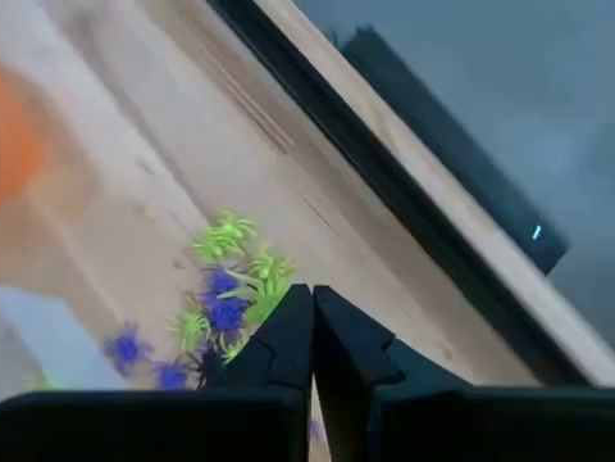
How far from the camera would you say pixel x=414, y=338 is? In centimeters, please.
26.5 cm, roughly.

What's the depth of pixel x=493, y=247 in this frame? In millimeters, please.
The camera is 263 mm from pixel x=493, y=247.

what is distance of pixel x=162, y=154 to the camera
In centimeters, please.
I'd say 27.9 cm.

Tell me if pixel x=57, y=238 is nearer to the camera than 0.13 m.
No

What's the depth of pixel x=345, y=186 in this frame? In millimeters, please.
I'd say 276 mm.

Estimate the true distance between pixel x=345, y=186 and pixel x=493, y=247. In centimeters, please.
The distance is about 9.8 cm.

